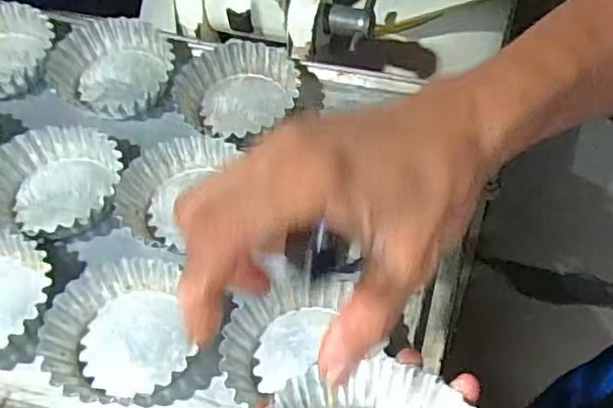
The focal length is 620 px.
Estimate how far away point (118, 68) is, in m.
0.507
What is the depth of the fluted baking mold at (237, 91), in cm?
51.1
